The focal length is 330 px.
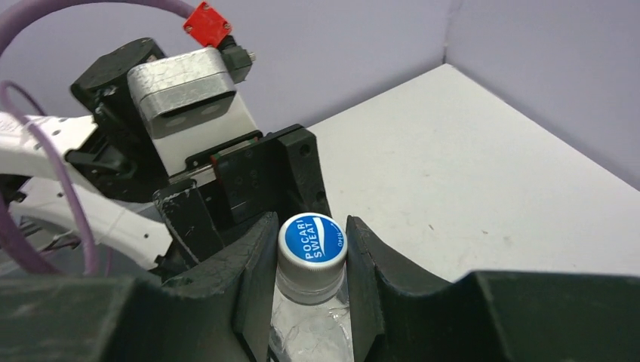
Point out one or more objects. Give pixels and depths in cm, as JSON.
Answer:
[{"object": "blue-and-white cap", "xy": [312, 240], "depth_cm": 13.1}]

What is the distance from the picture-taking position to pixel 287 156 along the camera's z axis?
19.5 centimetres

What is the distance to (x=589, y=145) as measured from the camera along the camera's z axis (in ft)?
2.114

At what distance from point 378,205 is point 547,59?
447 millimetres

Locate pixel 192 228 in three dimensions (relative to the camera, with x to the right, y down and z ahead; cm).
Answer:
(-6.5, 2.5, 17.0)

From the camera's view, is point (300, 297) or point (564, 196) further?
point (564, 196)

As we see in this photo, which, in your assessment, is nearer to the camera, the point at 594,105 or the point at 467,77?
the point at 594,105

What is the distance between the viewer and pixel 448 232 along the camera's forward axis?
23.67 inches

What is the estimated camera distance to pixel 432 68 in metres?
0.930

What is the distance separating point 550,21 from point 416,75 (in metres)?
0.349

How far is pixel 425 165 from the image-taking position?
2.313ft

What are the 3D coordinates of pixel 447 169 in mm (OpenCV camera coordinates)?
(273, -23, 689)

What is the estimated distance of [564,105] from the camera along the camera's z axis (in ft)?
2.157

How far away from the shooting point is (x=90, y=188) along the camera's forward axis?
29.7cm

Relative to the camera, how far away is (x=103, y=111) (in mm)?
212

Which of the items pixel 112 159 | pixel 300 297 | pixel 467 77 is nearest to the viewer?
pixel 300 297

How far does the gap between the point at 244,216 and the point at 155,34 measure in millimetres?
508

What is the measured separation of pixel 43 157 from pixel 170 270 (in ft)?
0.815
